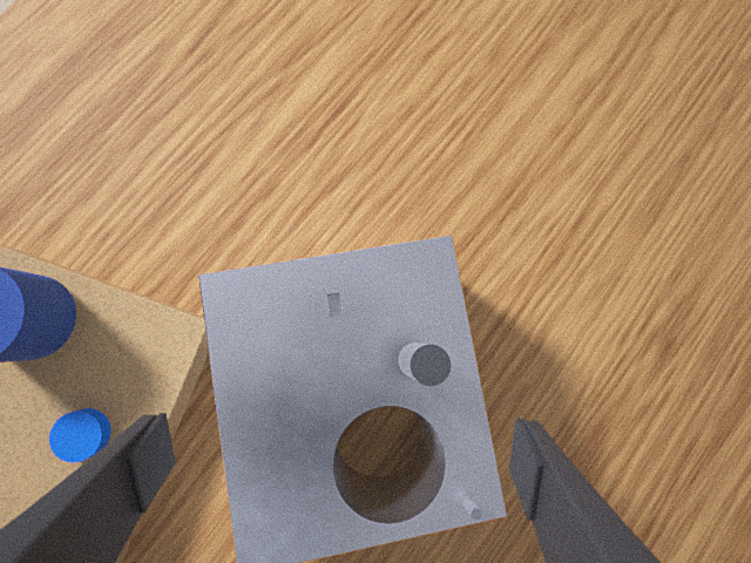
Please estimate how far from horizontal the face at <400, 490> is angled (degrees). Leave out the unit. 90
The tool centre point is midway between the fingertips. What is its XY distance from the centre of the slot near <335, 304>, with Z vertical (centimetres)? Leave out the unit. 3.8
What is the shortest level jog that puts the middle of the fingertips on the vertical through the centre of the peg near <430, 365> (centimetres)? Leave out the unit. 3.4
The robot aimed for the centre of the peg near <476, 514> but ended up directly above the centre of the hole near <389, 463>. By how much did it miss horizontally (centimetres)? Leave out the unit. 3.4
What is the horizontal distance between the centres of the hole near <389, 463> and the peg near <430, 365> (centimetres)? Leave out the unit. 4.2
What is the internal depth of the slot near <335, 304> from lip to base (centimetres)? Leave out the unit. 0.4
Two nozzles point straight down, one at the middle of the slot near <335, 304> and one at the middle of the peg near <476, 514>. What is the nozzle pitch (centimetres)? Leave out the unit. 9.5
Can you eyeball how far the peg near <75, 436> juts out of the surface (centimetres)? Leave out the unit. 0.8
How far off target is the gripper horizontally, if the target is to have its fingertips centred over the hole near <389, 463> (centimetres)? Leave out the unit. 3.2
